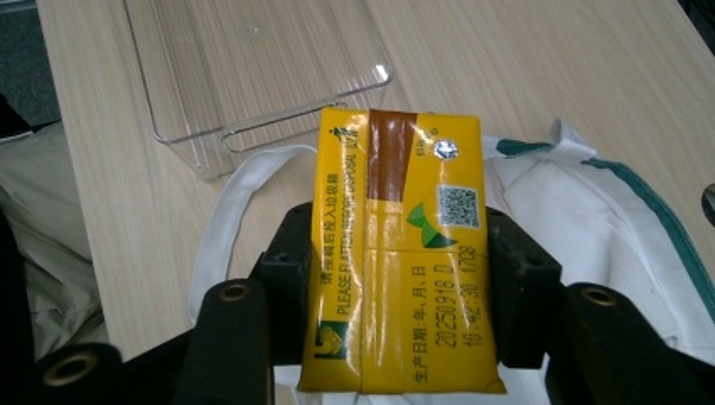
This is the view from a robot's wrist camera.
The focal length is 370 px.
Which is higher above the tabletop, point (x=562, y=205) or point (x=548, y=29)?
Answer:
Point (x=562, y=205)
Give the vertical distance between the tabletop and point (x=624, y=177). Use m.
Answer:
About 0.073 m
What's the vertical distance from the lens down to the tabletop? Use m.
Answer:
About 0.286 m
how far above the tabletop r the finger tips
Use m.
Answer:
About 0.177 m
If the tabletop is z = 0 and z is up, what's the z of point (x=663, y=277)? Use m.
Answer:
About 0.060 m
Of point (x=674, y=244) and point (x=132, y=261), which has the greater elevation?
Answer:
Point (x=674, y=244)
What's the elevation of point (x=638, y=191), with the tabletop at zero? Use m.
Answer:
About 0.071 m
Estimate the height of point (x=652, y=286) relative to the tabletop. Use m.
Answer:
About 0.063 m
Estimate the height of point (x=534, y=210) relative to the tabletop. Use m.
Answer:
About 0.035 m
